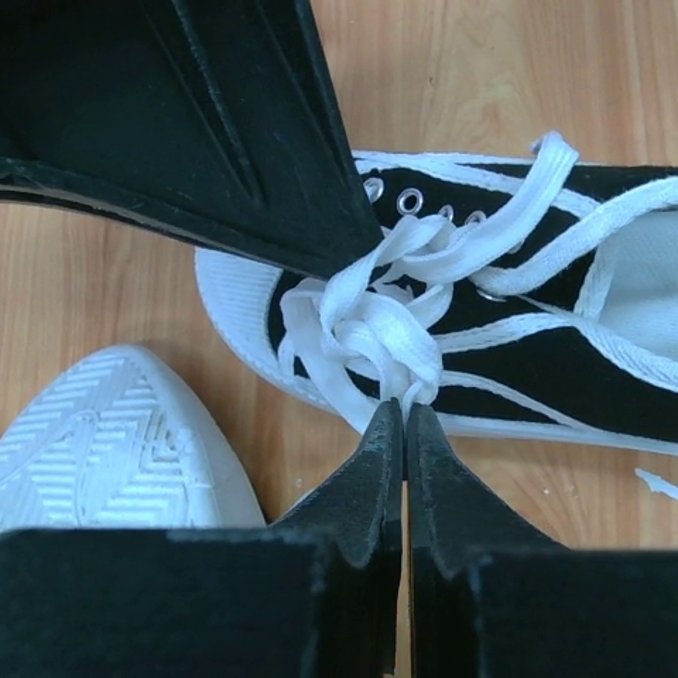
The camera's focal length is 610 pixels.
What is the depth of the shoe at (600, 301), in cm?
16.1
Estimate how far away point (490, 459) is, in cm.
21.6
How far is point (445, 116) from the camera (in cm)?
24.5
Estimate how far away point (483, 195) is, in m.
0.17
